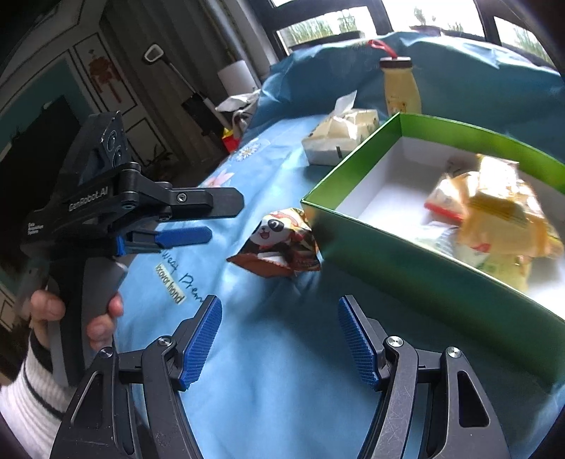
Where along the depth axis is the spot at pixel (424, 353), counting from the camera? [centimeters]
Estimated at 6.8 centimeters.

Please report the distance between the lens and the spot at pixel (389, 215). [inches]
8.0 inches from the camera.

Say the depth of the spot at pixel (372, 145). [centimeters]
19.1 centimeters from the camera.

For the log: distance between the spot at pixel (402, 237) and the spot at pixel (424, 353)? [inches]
roughly 2.4 inches

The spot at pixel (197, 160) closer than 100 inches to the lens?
Yes.

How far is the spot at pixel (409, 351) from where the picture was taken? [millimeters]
65 millimeters from the camera.

